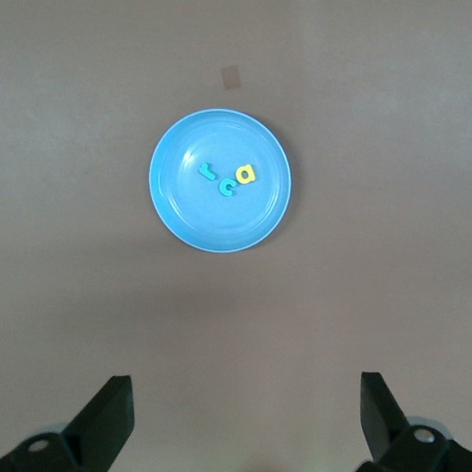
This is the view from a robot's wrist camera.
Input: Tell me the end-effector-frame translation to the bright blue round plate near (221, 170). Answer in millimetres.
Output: left: 65, up: 123, forward: 398
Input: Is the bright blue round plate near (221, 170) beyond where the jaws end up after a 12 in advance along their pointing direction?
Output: Yes
